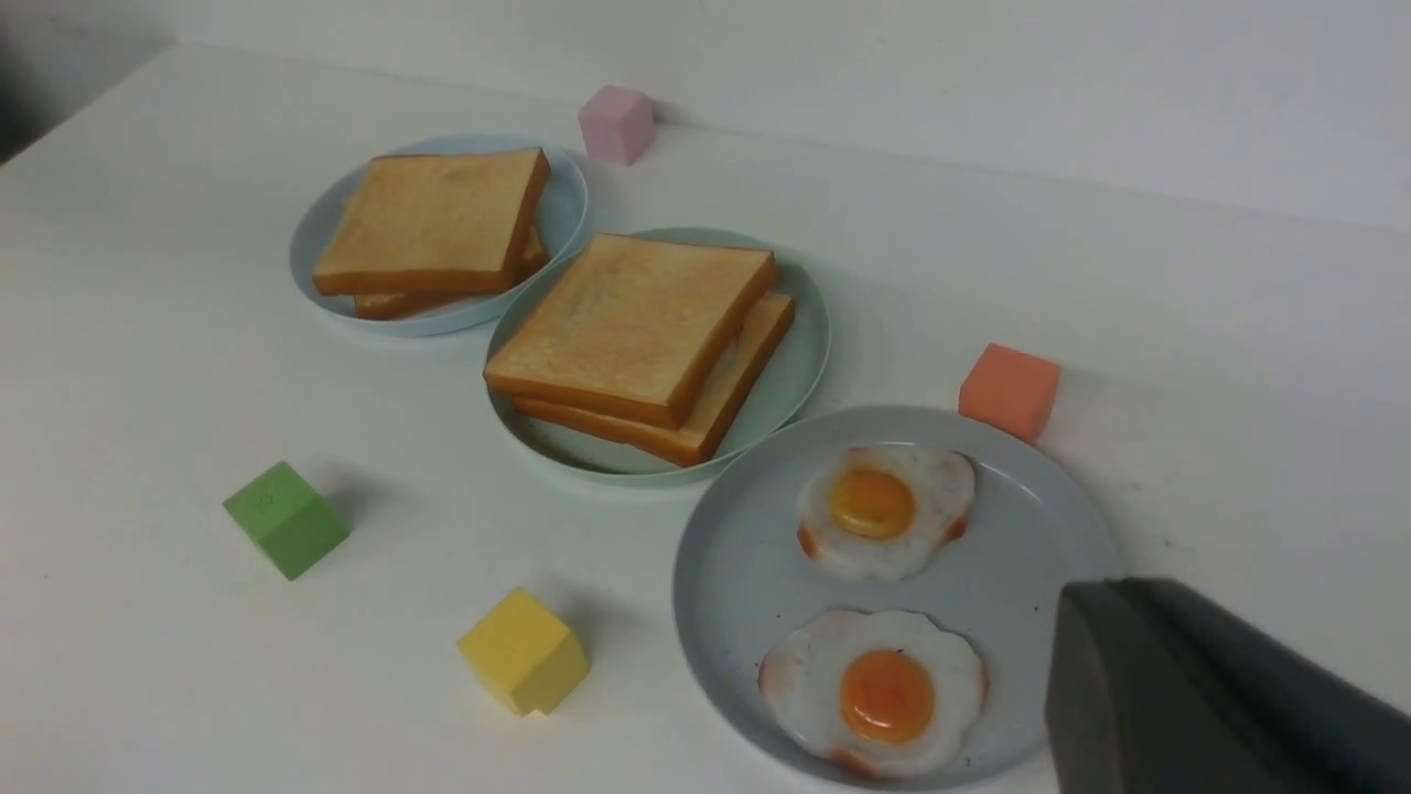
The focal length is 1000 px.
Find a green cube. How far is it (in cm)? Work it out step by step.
Location: (277, 508)
Edges: (255, 480), (320, 558)
Size in the image = √((320 - 255)² + (558 - 480)²) = 102 px
Physical size ≈ 4.8 cm
Distance from the camera = focal length × physical size / size in the image = 1000 × 4.8 / 102 = 47.1 cm
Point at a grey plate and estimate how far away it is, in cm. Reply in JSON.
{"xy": [752, 591], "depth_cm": 44.2}
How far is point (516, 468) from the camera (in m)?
0.51
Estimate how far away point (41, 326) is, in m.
0.64
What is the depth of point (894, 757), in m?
0.38
